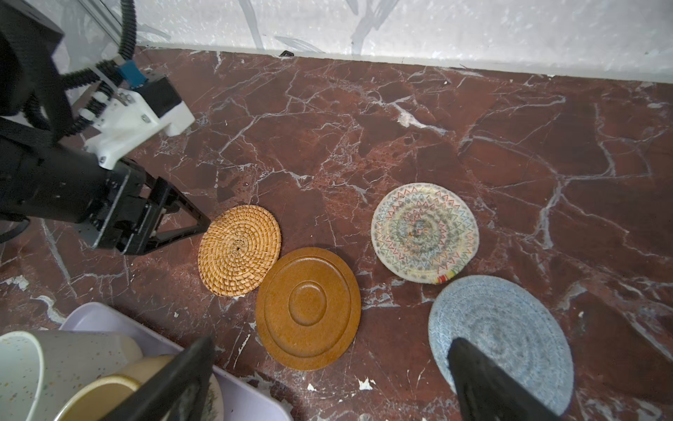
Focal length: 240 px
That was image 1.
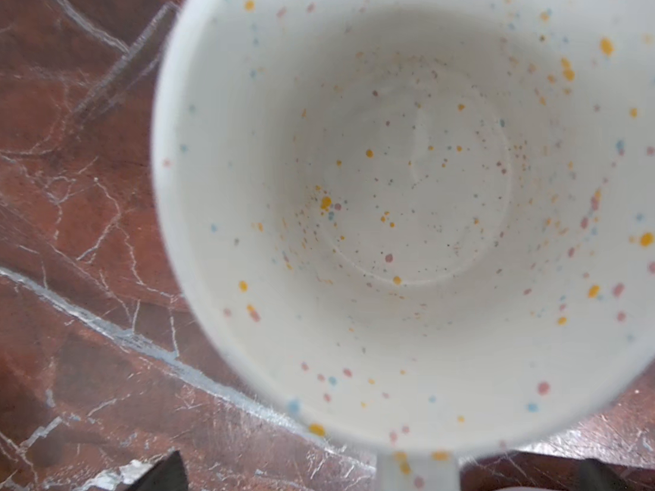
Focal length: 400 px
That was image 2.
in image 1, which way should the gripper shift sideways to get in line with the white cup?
left

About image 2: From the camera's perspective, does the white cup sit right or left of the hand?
right

